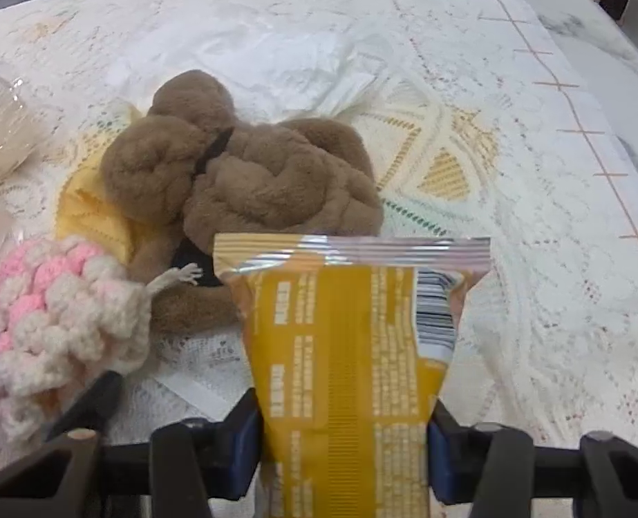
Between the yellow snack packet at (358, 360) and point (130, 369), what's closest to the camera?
The yellow snack packet at (358, 360).
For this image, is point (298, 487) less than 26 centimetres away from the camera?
Yes.
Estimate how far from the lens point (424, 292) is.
~13.3 centimetres.
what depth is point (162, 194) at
~20.6 centimetres.
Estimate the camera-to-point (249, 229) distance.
~19.9 centimetres.
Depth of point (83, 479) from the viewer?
~7.0 centimetres.
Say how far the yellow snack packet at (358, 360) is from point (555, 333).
~13.7 centimetres.
